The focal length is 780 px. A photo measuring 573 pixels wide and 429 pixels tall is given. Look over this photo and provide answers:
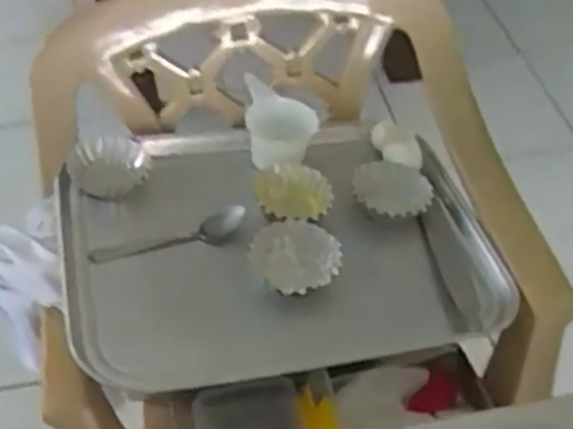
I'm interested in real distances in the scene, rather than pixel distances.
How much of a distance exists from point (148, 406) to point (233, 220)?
0.274 metres

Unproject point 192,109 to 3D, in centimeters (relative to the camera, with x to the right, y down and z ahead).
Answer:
(-12.1, -13.5, 99.8)

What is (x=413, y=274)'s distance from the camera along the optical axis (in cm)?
87.1

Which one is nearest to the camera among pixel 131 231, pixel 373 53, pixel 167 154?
pixel 131 231

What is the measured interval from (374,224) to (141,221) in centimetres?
26.3

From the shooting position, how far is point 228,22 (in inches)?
41.20

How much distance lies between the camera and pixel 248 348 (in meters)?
0.731

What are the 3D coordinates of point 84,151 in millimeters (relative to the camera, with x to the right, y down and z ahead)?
(-250, -78, 960)

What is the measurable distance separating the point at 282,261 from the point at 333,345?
11.5 cm

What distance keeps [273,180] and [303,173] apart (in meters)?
0.069

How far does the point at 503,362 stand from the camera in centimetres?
88.8

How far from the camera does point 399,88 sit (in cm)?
188.3

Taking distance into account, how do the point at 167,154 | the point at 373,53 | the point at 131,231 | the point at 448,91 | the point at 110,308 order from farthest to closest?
the point at 448,91
the point at 373,53
the point at 167,154
the point at 131,231
the point at 110,308

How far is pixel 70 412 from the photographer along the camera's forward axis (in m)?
0.772

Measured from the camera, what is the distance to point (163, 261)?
82.4 centimetres

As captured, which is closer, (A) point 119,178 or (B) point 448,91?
(A) point 119,178

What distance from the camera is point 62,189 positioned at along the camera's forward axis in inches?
34.81

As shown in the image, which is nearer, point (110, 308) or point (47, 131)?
point (110, 308)

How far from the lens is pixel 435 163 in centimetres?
96.4

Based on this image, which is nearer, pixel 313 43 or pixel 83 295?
pixel 83 295

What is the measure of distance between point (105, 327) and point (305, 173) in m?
0.292

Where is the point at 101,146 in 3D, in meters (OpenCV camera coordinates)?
(-0.229, -0.084, 0.959)

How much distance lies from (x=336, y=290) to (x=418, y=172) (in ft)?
0.675
